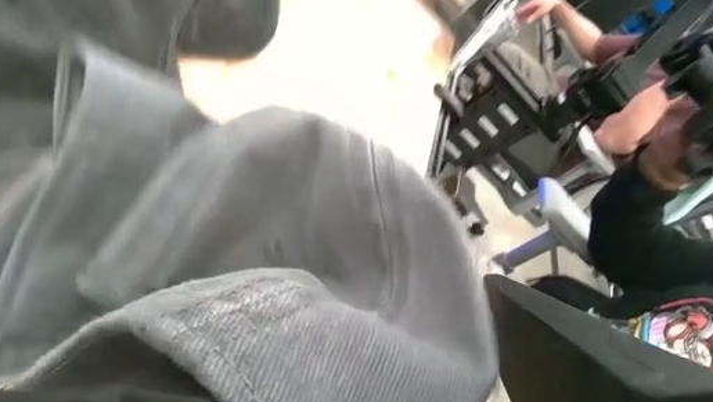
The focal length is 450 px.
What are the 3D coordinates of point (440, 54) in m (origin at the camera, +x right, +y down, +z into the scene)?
(0.129, -0.223, 0.690)

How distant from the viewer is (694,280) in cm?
73.9

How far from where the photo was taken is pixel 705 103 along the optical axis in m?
0.561

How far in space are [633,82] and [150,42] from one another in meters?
0.748

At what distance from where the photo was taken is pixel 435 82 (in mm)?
638

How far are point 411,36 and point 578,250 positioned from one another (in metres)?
0.542

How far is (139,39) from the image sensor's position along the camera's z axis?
0.307 m

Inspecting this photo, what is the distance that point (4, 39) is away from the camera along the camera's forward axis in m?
0.248

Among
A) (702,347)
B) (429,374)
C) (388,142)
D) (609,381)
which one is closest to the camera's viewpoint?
(609,381)

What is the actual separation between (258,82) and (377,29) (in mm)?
249

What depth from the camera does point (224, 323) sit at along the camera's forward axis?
0.243ft

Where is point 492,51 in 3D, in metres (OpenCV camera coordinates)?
(0.233, -0.256, 0.777)

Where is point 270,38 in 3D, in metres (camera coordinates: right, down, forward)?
(-0.083, -0.158, 0.435)

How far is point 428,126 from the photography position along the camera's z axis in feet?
1.874

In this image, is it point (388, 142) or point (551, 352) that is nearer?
point (551, 352)

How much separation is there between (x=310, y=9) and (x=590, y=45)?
1.725 ft

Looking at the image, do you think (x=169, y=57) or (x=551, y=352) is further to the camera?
(x=169, y=57)

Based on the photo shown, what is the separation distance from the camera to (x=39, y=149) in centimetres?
24.2

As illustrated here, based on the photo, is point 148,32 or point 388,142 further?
point 388,142

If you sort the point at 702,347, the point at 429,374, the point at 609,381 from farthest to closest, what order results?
1. the point at 702,347
2. the point at 429,374
3. the point at 609,381

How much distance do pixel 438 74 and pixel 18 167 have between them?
542 mm

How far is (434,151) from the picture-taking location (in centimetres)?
55.3

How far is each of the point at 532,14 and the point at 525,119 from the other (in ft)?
0.593
